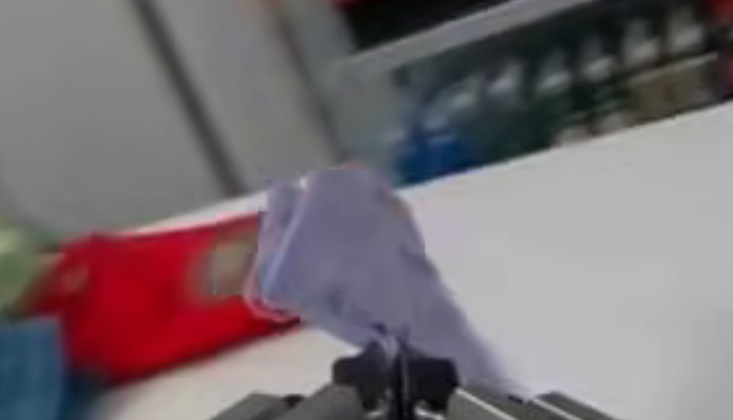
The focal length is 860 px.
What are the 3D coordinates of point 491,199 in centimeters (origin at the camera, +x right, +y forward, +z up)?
(8.7, 60.6, 0.8)

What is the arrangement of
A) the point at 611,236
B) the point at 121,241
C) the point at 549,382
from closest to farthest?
the point at 549,382 → the point at 611,236 → the point at 121,241

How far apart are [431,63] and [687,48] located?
51.9 cm

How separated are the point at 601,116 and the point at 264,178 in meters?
1.161

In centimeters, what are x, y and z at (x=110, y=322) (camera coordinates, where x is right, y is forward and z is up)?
(-18.4, 61.8, -8.0)

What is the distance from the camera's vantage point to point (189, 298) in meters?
0.617

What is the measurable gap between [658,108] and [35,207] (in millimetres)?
1919

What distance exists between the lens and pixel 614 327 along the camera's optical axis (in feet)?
1.418

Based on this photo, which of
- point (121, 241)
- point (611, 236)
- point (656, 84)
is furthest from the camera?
point (656, 84)

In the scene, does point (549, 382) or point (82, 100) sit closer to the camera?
point (549, 382)

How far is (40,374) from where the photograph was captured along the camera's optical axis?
542 millimetres

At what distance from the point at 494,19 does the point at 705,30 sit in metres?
0.330

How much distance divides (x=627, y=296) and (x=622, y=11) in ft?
3.954

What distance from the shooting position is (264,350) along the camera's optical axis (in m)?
0.551

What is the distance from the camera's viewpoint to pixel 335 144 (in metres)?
1.450

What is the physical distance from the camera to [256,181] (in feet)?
7.787

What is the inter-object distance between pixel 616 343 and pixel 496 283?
0.105 m

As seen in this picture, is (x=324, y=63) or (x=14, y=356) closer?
(x=14, y=356)

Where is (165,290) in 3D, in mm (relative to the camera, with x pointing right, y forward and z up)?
(-149, 638, -59)

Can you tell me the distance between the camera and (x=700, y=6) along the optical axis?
1.403 metres

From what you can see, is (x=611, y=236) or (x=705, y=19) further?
(x=705, y=19)

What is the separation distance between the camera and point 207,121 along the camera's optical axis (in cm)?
230.8

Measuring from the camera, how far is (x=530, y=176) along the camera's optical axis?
0.613 m
